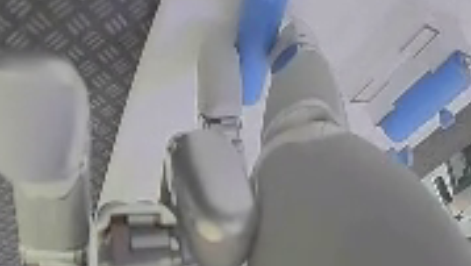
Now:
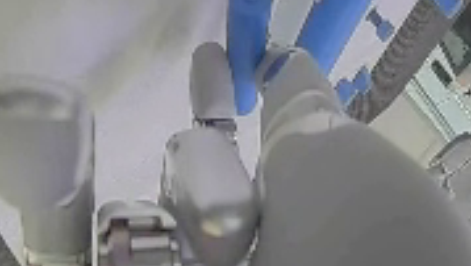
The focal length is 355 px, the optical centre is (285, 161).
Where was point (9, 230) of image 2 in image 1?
[130, 135]
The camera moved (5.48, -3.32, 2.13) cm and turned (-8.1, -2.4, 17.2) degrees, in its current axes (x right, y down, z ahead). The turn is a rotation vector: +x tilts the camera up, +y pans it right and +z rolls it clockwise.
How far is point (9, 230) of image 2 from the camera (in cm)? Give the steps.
Match in image 1: (130, 135)
Lens distortion: too large to triangulate
Estimated depth ≈ 12.3 cm
